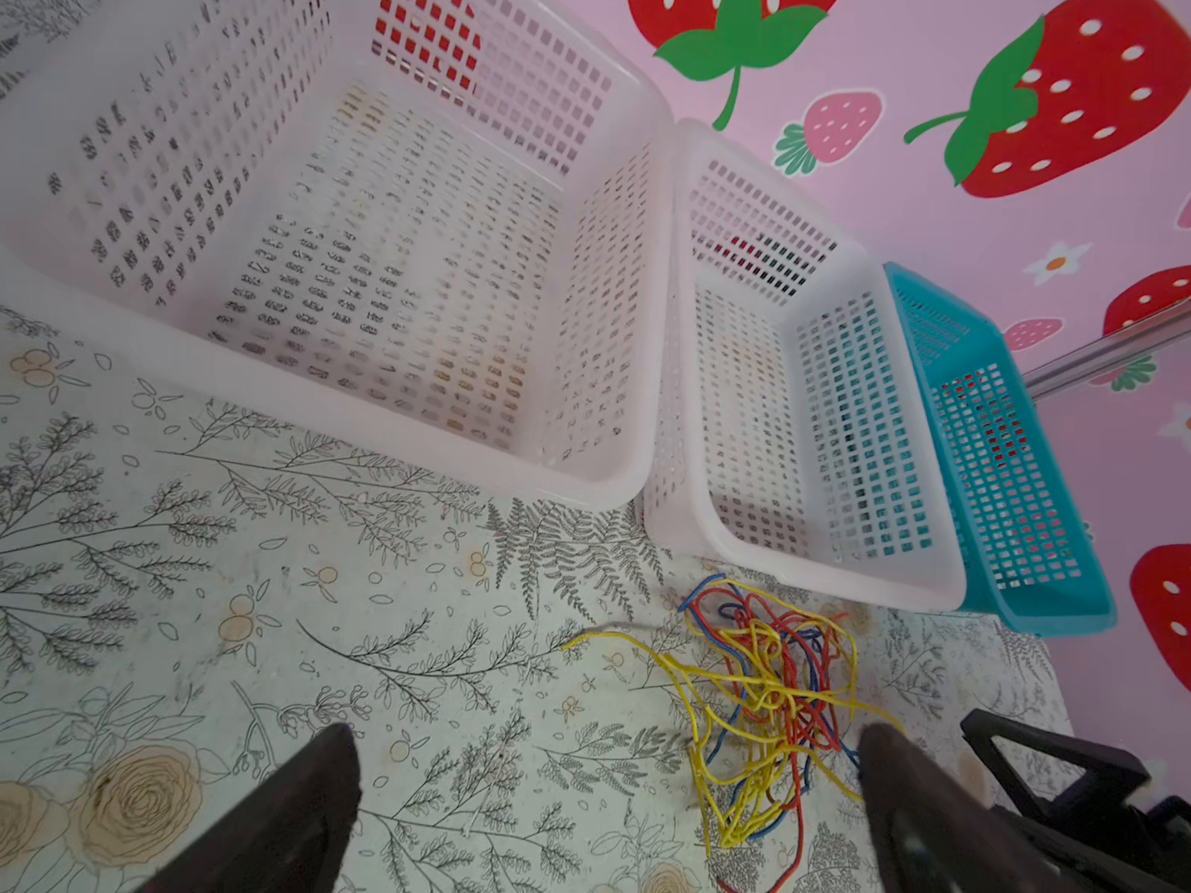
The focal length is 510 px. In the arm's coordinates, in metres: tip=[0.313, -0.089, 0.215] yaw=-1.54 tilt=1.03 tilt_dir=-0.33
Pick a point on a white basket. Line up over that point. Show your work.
White basket: at (329, 186)
Going straight down, the gripper lands at: (394, 748)
Gap right in the picture: about -0.096 m
Gap up in the picture: about 0.304 m
Picture right, in the arm's axes = (cos(yaw), sin(yaw)) = (cos(-1.54), sin(-1.54)) = (0.031, -1.000)
Picture up, in the arm's axes = (-sin(yaw), cos(yaw)) = (1.000, 0.031)
Move = gap right * picture right + gap up * picture up = -0.096 * (0.031, -1.000) + 0.304 * (1.000, 0.031) = (0.301, 0.105) m
New position = tip + move = (0.313, -0.089) + (0.301, 0.105) = (0.614, 0.016) m
Distance to move = sqrt(0.301^2 + 0.105^2) = 0.319 m
Lined up to begin with (within 0.02 m)? 0.319 >= 0.02, so no
